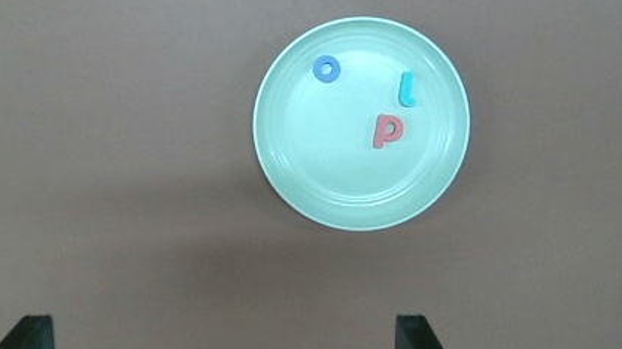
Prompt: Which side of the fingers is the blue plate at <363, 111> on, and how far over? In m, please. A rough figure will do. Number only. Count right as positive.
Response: +0.10

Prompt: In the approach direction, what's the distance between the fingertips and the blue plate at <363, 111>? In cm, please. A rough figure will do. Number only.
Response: 39

